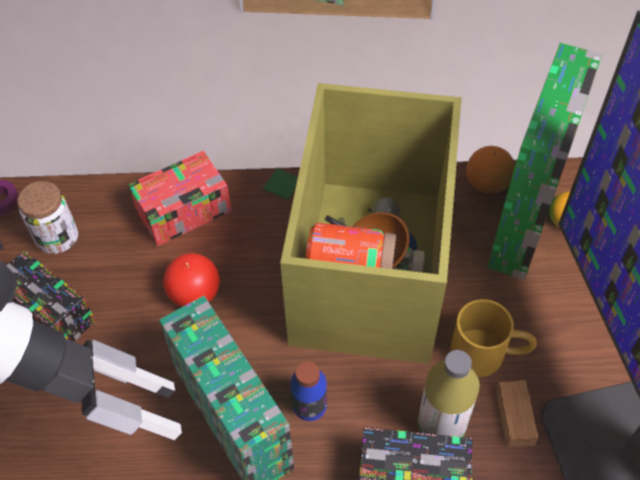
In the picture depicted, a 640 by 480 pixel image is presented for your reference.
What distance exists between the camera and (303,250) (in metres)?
1.202

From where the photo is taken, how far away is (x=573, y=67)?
115.1 centimetres

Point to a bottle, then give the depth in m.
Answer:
[308,392], 1.116 m

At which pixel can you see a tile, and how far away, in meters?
[281, 184], 1.401 meters

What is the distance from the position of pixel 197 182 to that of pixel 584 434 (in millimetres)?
654

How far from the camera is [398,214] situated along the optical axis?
4.337 feet

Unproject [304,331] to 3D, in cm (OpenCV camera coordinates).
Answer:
(-2.1, 12.5, 120.0)

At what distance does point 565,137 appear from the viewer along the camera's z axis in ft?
3.561

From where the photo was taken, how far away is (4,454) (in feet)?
3.810

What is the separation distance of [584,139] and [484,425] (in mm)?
1350

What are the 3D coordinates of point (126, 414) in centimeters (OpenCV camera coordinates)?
(-19.8, 17.9, 90.1)

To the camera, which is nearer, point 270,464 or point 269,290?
point 270,464

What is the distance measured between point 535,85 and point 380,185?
121.8cm

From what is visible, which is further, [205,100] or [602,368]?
[205,100]

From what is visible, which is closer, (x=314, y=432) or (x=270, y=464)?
(x=270, y=464)

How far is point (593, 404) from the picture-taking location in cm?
117.9

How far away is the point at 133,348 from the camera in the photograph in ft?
4.087

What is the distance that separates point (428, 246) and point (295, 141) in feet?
3.496

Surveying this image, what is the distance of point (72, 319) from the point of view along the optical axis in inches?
47.94
